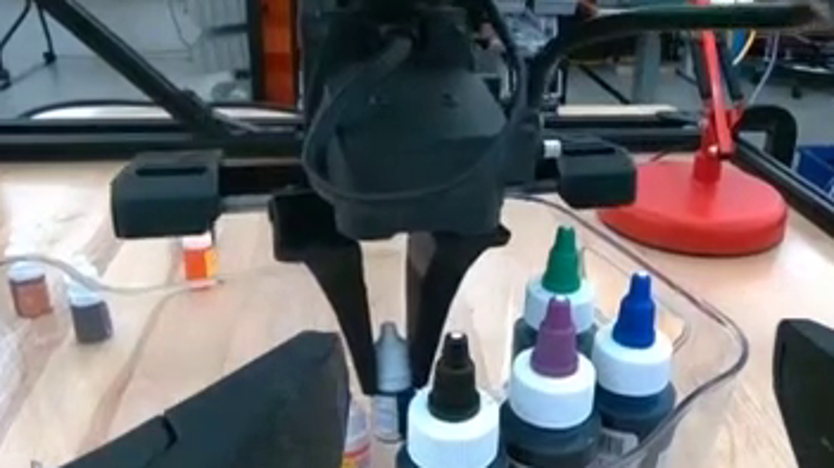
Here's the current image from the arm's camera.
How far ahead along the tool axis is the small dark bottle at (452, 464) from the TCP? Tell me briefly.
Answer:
Approx. 0.087 m.
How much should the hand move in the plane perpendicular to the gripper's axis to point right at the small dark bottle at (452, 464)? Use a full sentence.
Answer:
Move 0.022 m left and 0.090 m down to align with the small dark bottle at (452, 464).
